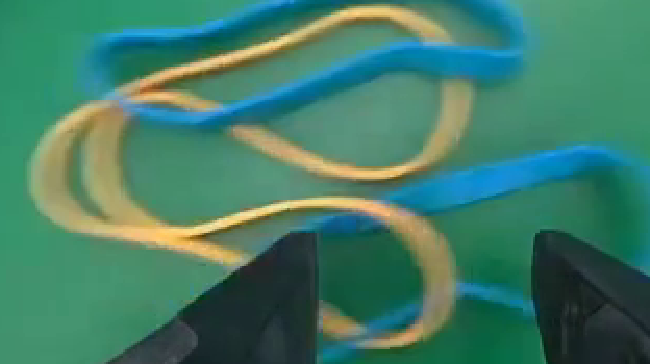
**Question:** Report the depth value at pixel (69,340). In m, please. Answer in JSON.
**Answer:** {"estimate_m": 0.131}

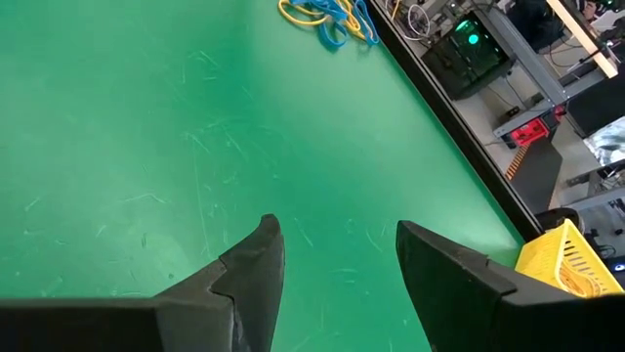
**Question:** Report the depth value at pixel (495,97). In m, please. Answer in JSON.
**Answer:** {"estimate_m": 3.026}

